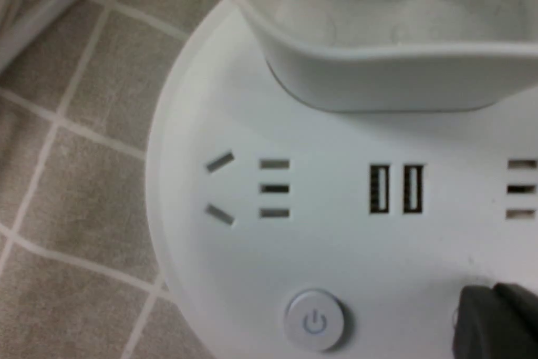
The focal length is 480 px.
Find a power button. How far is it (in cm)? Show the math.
Pixel: (313, 320)
Endpoints: (309, 350), (321, 290)
Apparent size = √((321 - 309)² + (350 - 290)²) = 61 px
Actual size ≈ 1.6 cm
Depth = focal length × actual size / apparent size = 480 × 1.6 / 61 = 12.6 cm
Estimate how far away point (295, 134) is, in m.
0.122
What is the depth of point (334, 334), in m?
0.122
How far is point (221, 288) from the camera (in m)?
0.125
